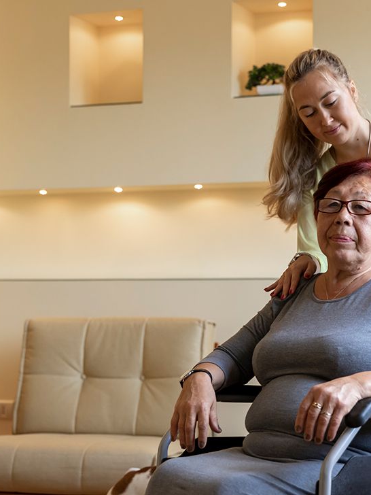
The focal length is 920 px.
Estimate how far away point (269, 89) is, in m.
4.78
